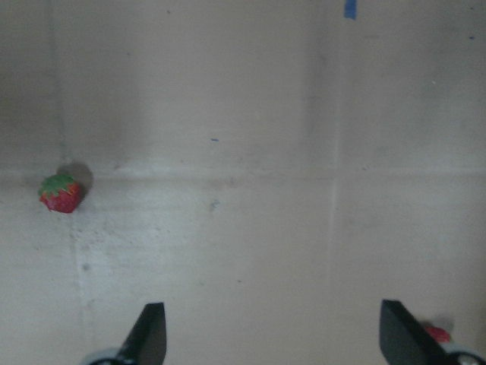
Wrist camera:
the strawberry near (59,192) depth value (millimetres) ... 305
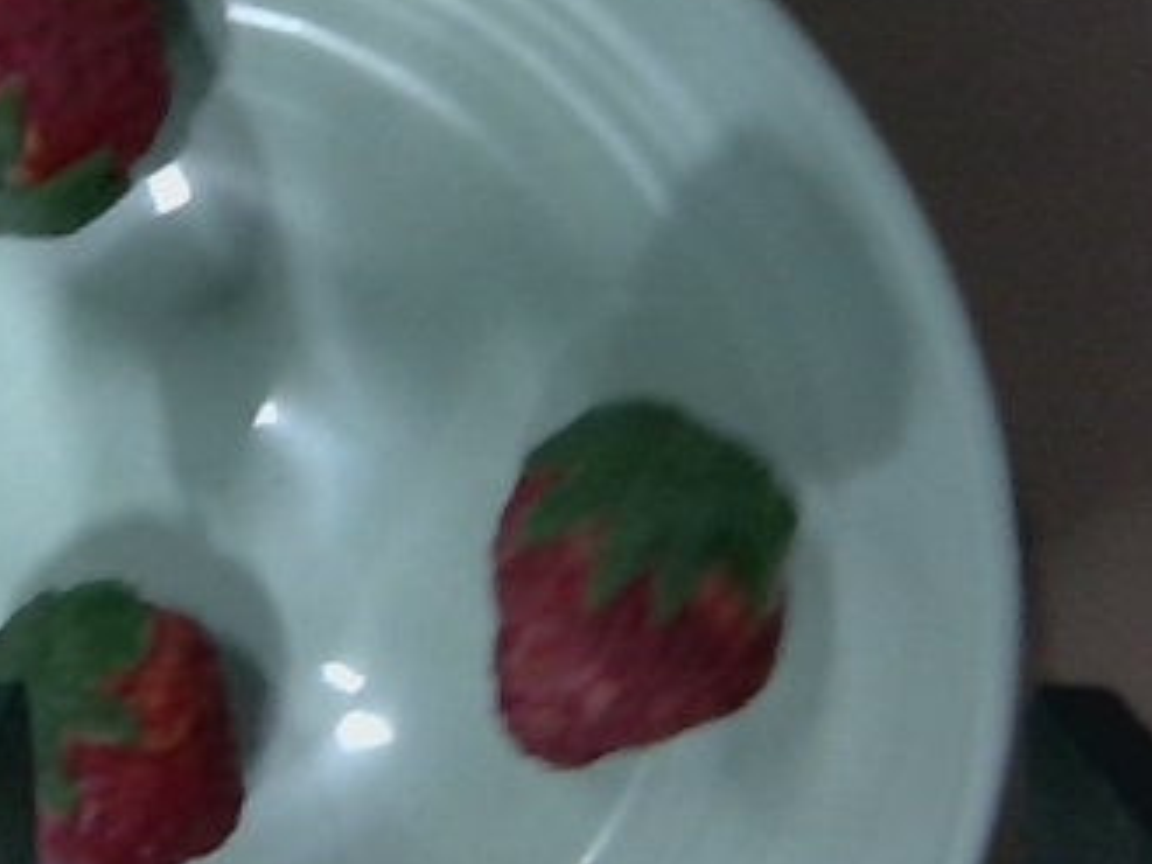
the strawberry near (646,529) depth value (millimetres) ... 169
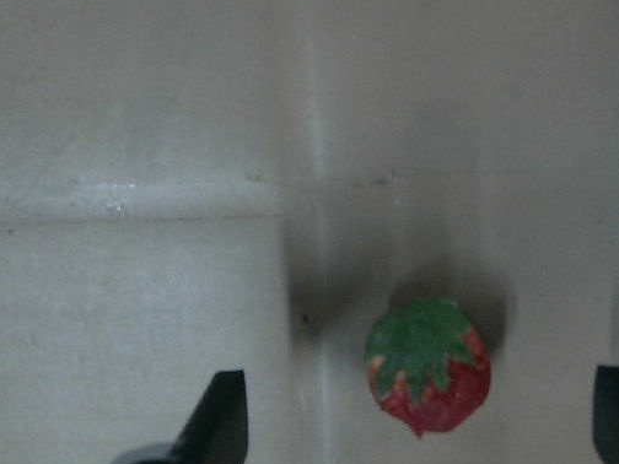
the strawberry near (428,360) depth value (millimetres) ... 139
